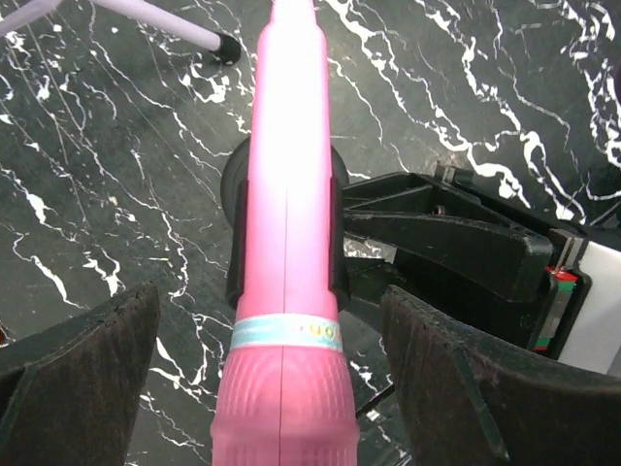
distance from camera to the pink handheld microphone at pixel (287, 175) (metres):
0.147
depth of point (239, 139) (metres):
0.366
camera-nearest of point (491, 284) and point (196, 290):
point (491, 284)
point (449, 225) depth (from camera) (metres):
0.164
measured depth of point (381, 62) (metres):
0.379
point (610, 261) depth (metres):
0.146
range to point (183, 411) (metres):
0.395
